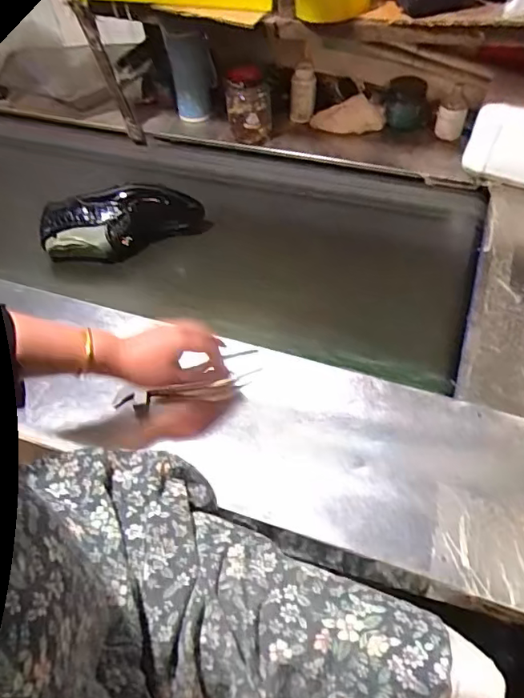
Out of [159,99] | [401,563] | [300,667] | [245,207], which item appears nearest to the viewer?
[300,667]

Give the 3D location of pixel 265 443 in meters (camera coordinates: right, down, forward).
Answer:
(0.004, 0.113, 0.650)

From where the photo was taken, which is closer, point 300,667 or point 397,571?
point 300,667

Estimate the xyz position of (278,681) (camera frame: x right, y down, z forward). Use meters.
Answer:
(0.014, 0.292, 0.479)

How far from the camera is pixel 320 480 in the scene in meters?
0.621

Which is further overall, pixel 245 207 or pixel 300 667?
pixel 245 207

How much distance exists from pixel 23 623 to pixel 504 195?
0.959 m

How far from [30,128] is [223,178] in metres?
0.458

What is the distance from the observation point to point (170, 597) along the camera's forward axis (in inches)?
19.61

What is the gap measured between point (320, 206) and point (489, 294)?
33.6 cm

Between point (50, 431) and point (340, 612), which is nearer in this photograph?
point (340, 612)

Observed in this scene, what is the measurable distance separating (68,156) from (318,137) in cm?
50.1

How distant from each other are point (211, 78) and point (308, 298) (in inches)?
21.37

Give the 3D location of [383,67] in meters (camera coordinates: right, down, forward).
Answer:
(0.232, -0.537, 1.041)

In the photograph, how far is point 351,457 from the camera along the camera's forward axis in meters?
0.634

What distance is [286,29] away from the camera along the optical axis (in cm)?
84.4

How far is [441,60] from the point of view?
3.199 ft

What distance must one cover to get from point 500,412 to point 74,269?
692mm

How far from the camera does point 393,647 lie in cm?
47.3

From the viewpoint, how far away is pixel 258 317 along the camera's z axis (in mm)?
860

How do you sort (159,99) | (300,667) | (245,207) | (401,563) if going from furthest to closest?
(159,99)
(245,207)
(401,563)
(300,667)

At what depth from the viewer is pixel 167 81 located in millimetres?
1097

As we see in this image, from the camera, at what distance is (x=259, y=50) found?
41.66 inches
